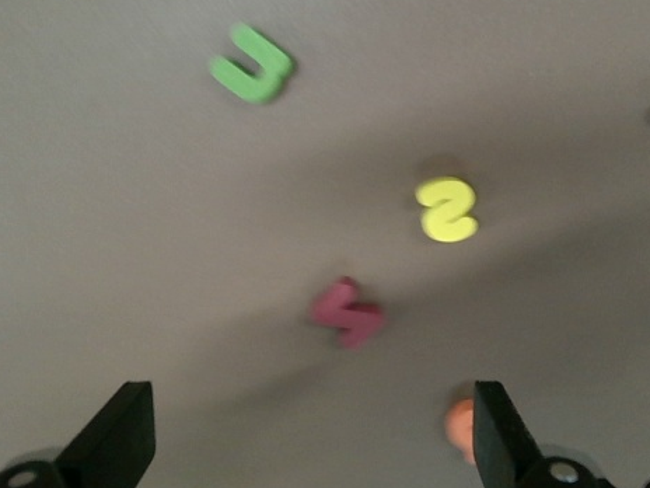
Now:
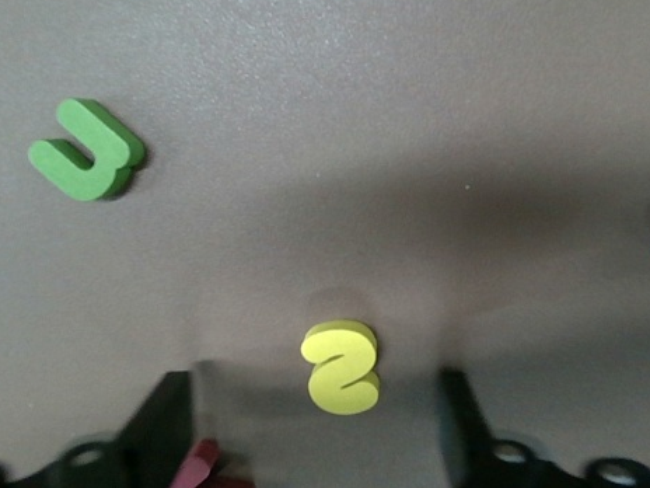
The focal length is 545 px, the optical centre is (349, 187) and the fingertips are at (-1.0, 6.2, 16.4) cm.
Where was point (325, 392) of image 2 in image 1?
[437, 227]
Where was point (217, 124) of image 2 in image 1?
[347, 38]
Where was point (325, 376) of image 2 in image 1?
[435, 216]
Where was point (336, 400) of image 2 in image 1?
[445, 231]
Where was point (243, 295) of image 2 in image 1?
[370, 165]
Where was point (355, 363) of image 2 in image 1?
[458, 204]
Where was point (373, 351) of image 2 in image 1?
[471, 194]
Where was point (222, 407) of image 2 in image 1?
[357, 250]
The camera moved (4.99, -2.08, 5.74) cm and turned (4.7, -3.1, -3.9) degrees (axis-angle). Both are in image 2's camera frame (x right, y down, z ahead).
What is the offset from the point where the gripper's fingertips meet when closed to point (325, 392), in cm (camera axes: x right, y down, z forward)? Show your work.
Same point in image 1: (437, 227)
Lens distortion: small
With the camera's turn undone = (437, 227) rotated by (-4.7, 3.1, 3.9) degrees = (464, 280)
Disparity in x = 464 − 325 = 139 px
Pixels from centre = 464 − 349 = 115 px
Depth = (focal length × move right − pixels from centre × move ahead) / disparity = (545 × 4.99 − 115 × 5.74) / 139 = (2719.55 − 660.1) / 139 = 2059.45 / 139 = 14.8 cm
Right of the camera = (x − centre x) × depth / focal length = (325 − 349) × 14.8 / 545 = -0.7 cm
Down from the camera = (y − centre y) × depth / focal length = (392 − 187) × 14.8 / 545 = 5.6 cm
Offset = (right, down, depth) − fingertips = (-0.7, 5.6, 14.8) − (-1.0, 6.2, 16.4) = (0.3, -0.6, -1.6) cm
Would closing now pinch that exact spot? yes
